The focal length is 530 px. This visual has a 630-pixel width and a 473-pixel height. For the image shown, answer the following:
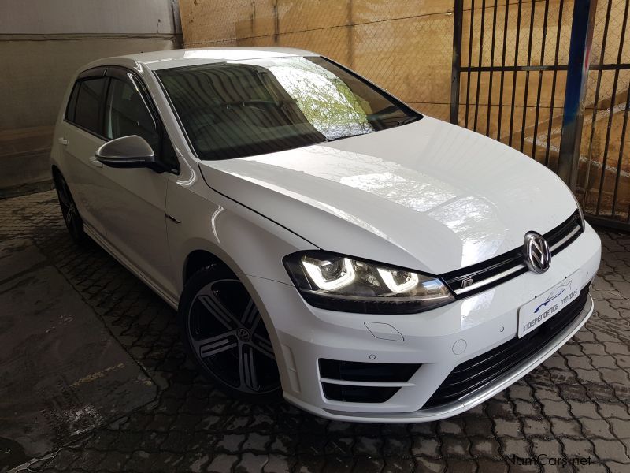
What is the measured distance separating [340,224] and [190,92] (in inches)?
54.3

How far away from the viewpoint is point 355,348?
1.83 metres

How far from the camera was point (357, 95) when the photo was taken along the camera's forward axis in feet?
10.9

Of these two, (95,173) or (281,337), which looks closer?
(281,337)

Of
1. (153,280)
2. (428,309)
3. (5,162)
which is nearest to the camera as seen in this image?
(428,309)

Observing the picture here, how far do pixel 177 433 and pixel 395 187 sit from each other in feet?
4.87

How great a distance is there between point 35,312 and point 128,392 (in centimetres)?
142

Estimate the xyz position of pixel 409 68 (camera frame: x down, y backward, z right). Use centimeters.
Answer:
(-190, -595, 106)

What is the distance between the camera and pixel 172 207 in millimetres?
2539

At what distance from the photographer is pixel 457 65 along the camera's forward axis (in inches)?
190

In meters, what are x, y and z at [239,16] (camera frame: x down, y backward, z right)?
(-3.38, -8.11, -1.17)

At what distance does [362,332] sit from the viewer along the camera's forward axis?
1.82 meters

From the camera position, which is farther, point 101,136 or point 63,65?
point 63,65

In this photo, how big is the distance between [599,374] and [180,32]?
29.1 ft

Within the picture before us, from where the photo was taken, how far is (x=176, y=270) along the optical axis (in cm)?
265

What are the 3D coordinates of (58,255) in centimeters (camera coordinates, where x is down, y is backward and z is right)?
(17, -471, -229)

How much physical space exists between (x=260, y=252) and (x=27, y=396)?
66.6 inches

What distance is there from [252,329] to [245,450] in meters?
0.53

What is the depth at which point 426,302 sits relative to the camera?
1.83 metres

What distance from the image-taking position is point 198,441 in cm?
236

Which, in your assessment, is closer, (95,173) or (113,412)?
(113,412)

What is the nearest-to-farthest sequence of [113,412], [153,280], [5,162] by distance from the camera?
[113,412]
[153,280]
[5,162]

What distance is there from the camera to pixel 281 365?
6.63 ft
